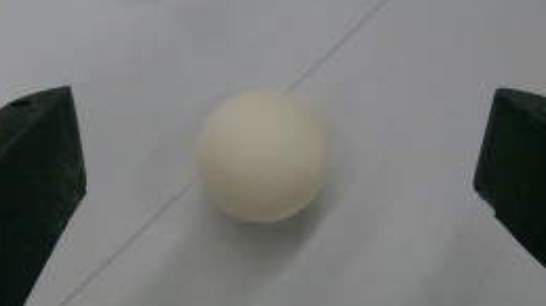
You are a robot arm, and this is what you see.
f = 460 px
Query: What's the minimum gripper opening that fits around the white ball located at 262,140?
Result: Approximately 3.7 cm.
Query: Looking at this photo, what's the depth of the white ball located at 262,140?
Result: The camera is 12.4 cm from the white ball located at 262,140.
